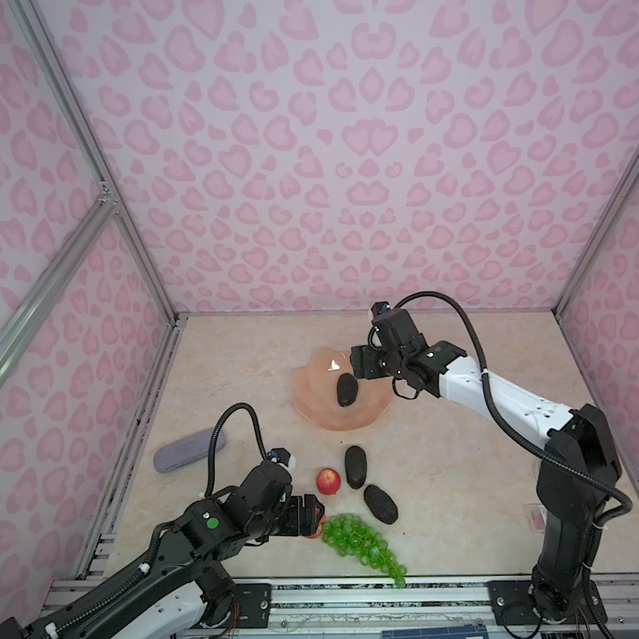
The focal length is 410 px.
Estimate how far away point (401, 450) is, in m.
0.947
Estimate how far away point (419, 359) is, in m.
0.639
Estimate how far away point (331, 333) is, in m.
1.190
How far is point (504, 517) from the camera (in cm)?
85.2
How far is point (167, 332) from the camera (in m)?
1.257
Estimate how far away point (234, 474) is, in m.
0.915
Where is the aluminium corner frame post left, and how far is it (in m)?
(154, 270), 1.132 m
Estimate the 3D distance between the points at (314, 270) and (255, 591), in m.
0.782
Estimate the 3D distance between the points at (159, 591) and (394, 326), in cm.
48.6
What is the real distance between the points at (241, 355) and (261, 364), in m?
0.068
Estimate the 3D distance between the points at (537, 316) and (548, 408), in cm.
80.2
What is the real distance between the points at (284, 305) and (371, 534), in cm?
71.8
